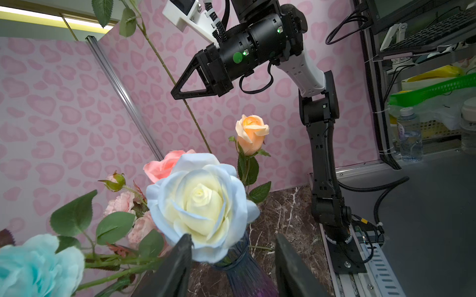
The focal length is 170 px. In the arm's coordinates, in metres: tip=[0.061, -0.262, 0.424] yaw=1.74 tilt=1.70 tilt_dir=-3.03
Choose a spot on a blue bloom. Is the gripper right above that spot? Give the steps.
Blue bloom: at (38, 272)
Spot straight below the gripper: below the image
Offset right in the image ≈ -0.130 m
Offset up in the image ≈ 0.005 m
Image right, in the arm's axes = (cos(yaw), sin(yaw)) = (cos(1.74), sin(1.74)) = (-0.168, 0.986)
Image up, in the arm's axes = (-sin(yaw), cos(yaw)) = (-0.986, -0.168)
Move = offset right × image right + offset up × image up = -0.130 × (-0.168, 0.986) + 0.005 × (-0.986, -0.168) = (0.017, -0.129) m
Target = tip + move = (0.061, -0.262) + (0.017, -0.129) = (0.078, -0.391) m
Length of the move = √(0.017² + (-0.129)²) = 0.130 m
Lined up (within 0.02 m)? 0.130 ≥ 0.02, so no
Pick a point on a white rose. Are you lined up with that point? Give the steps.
White rose: at (199, 204)
Spot straight below the gripper: below the image
Offset right in the image ≈ -0.022 m
Offset up in the image ≈ 0.030 m
Image right, in the arm's axes = (cos(yaw), sin(yaw)) = (cos(1.74), sin(1.74)) = (-0.168, 0.986)
Image up, in the arm's axes = (-sin(yaw), cos(yaw)) = (-0.986, -0.168)
Move = offset right × image right + offset up × image up = -0.022 × (-0.168, 0.986) + 0.030 × (-0.986, -0.168) = (-0.026, -0.027) m
Target = tip + move = (0.061, -0.262) + (-0.026, -0.027) = (0.035, -0.289) m
Length of the move = √((-0.026)² + (-0.027)²) = 0.037 m
Lined up (within 0.02 m)? 0.037 ≥ 0.02, so no
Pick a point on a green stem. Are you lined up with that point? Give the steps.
Green stem: at (142, 268)
Spot straight below the gripper: below the image
Offset right in the image ≈ -0.142 m
Offset up in the image ≈ 0.070 m
Image right, in the arm's axes = (cos(yaw), sin(yaw)) = (cos(1.74), sin(1.74)) = (-0.168, 0.986)
Image up, in the arm's axes = (-sin(yaw), cos(yaw)) = (-0.986, -0.168)
Move = offset right × image right + offset up × image up = -0.142 × (-0.168, 0.986) + 0.070 × (-0.986, -0.168) = (-0.045, -0.152) m
Target = tip + move = (0.061, -0.262) + (-0.045, -0.152) = (0.016, -0.414) m
Length of the move = √((-0.045)² + (-0.152)²) = 0.159 m
Lined up (within 0.02 m)? 0.159 ≥ 0.02, so no
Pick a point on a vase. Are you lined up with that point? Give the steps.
Vase: at (250, 282)
Spot straight below the gripper: below the image
Offset right in the image ≈ -0.085 m
Offset up in the image ≈ 0.181 m
Image right, in the arm's axes = (cos(yaw), sin(yaw)) = (cos(1.74), sin(1.74)) = (-0.168, 0.986)
Image up, in the arm's axes = (-sin(yaw), cos(yaw)) = (-0.986, -0.168)
Move = offset right × image right + offset up × image up = -0.085 × (-0.168, 0.986) + 0.181 × (-0.986, -0.168) = (-0.164, -0.114) m
Target = tip + move = (0.061, -0.262) + (-0.164, -0.114) = (-0.103, -0.376) m
Length of the move = √((-0.164)² + (-0.114)²) = 0.200 m
Lined up (within 0.02 m)? 0.200 ≥ 0.02, so no
